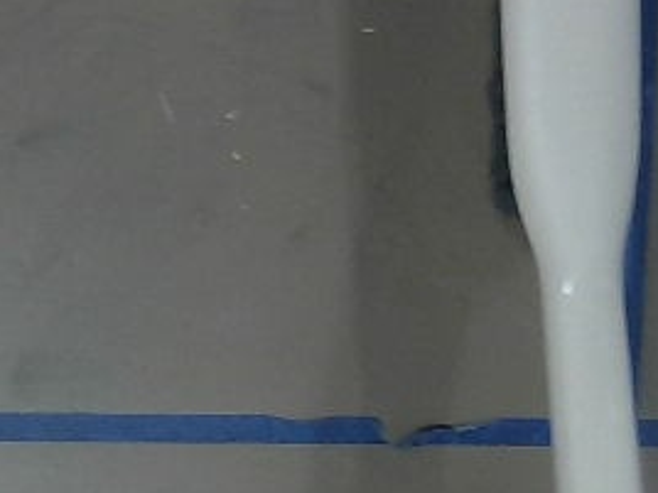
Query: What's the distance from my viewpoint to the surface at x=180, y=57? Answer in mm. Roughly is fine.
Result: 373 mm
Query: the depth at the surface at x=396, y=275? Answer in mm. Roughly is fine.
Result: 383 mm
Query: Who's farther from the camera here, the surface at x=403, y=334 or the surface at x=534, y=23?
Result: the surface at x=403, y=334
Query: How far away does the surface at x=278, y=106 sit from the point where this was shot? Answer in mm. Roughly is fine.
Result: 376 mm
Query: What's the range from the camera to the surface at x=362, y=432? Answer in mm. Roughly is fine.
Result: 387 mm
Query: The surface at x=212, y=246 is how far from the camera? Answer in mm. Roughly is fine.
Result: 379 mm
